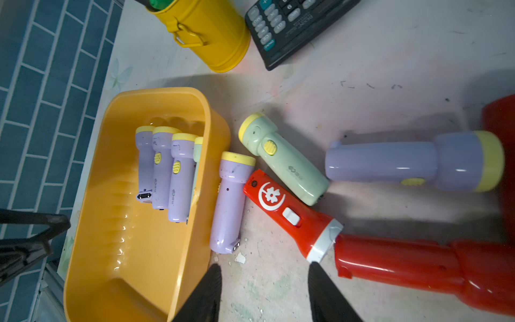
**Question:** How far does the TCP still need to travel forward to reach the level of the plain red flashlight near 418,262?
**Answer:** Approximately 0.039 m.

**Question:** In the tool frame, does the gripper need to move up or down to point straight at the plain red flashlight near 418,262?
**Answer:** Down.

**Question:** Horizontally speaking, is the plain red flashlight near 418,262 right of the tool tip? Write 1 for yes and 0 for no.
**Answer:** 1

